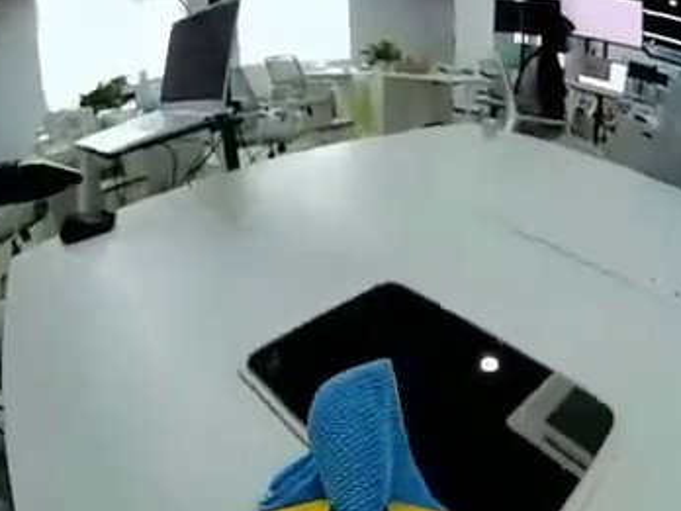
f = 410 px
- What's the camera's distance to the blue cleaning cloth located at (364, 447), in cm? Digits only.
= 10.8
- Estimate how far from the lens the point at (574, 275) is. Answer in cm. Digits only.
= 39.2
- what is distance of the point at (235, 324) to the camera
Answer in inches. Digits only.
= 13.5
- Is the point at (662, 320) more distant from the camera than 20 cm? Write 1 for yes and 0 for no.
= 1
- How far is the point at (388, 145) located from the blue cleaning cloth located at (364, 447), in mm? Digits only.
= 840
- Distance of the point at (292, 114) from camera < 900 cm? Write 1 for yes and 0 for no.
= 1
